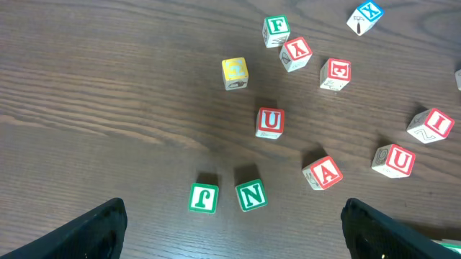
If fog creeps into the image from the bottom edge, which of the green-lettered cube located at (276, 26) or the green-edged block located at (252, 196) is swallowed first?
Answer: The green-edged block.
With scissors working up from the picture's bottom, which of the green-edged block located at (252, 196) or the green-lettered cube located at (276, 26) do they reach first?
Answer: The green-edged block.
